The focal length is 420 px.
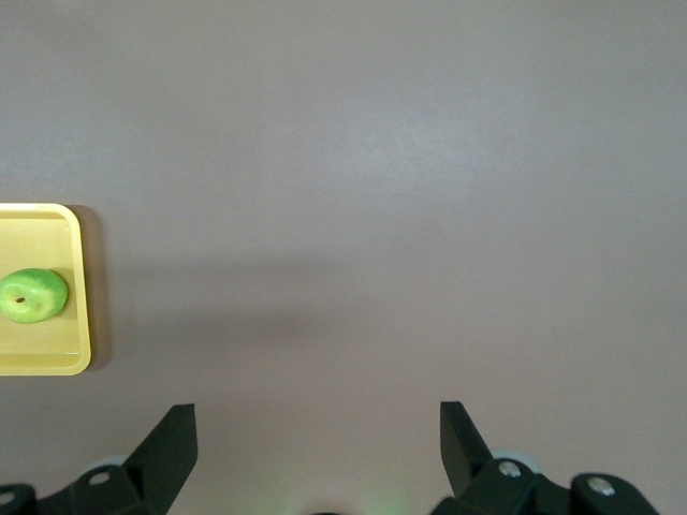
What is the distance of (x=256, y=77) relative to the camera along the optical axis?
0.602 metres

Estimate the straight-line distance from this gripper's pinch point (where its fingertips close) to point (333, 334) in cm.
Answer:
49.8

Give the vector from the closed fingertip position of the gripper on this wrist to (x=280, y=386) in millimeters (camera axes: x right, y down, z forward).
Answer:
(-95, 146, 506)

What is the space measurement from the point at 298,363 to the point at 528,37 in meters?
0.599

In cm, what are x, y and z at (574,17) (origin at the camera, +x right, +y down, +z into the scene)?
(33.0, -34.8, 59.3)

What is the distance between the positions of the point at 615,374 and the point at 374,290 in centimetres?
42.2

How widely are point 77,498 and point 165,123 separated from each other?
0.608 meters

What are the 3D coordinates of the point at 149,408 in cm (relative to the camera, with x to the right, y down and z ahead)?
(-32.1, 24.4, 67.4)

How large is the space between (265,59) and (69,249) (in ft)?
1.358

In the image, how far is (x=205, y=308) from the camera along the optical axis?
0.650 meters

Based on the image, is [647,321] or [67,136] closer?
[67,136]

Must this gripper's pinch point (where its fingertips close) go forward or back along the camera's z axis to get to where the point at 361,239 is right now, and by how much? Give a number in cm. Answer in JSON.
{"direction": "forward", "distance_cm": 47.3}

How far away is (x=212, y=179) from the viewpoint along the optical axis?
2.041 feet

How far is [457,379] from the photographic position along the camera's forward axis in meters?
0.671

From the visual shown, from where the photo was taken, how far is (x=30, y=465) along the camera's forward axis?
687mm

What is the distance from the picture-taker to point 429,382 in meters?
0.672

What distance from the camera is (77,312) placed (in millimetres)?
646

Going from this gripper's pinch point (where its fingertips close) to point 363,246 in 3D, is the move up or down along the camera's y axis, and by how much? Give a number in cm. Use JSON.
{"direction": "up", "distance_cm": 8.0}

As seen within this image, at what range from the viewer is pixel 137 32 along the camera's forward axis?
0.592 metres

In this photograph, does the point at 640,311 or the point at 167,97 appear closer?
the point at 167,97

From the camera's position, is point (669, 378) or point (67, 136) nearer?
point (67, 136)

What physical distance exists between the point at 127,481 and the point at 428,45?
64.0 cm

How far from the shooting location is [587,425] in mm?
685

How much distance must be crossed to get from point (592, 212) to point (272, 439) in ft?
2.046

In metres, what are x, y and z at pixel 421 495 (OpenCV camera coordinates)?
(0.128, 0.402, 0.701)
